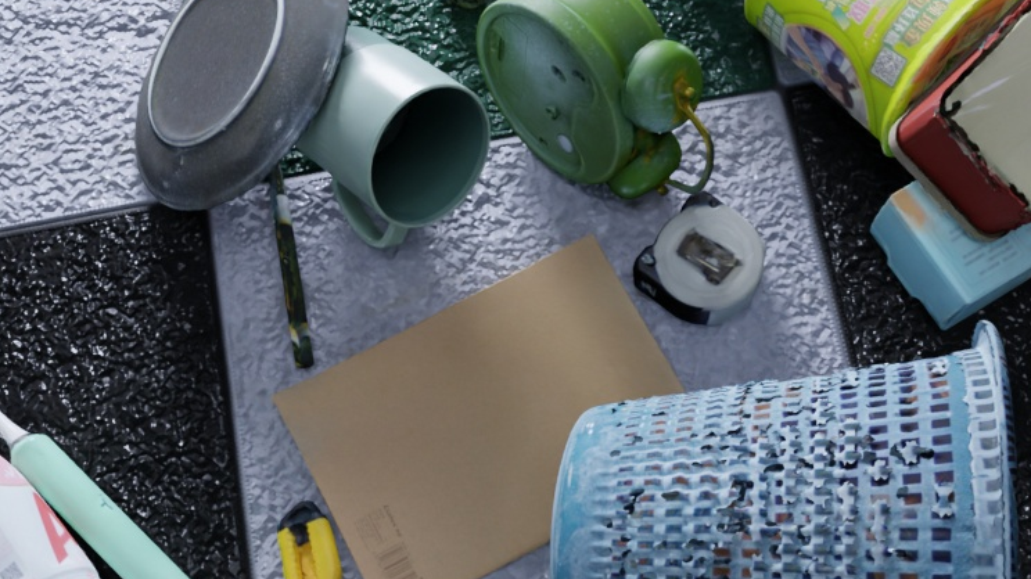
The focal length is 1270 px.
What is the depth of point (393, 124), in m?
0.686
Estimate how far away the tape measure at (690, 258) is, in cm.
72.5
